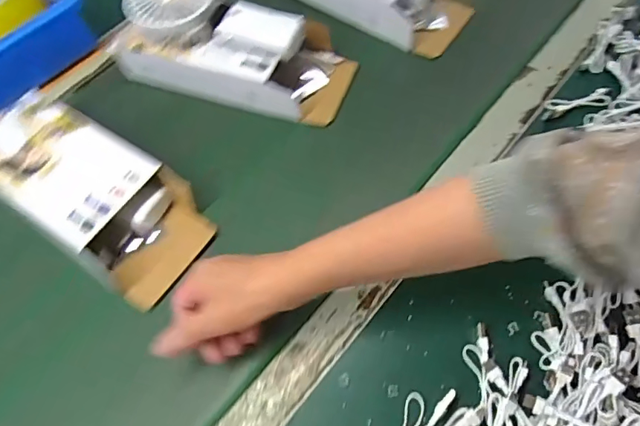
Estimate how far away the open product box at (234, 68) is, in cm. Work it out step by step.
Edge pixels: (120, 31), (351, 83)
True span ≈ 26.9 cm
Apparent span = √((351 - 120)² + (83 - 31)²) = 237 px
Focal length ≈ 490 px
Distance = focal length × true span / apparent span = 490 × 26.9 / 237 = 55.6 cm
